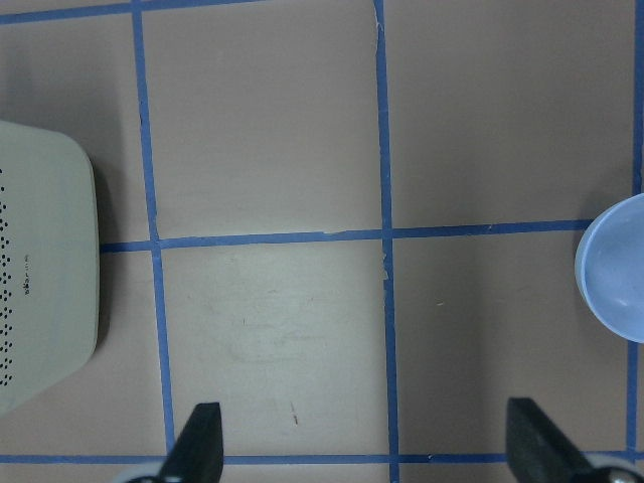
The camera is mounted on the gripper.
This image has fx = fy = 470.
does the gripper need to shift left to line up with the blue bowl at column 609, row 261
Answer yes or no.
no
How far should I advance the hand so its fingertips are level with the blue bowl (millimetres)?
about 292 mm
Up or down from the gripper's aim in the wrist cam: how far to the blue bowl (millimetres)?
up: 8 mm
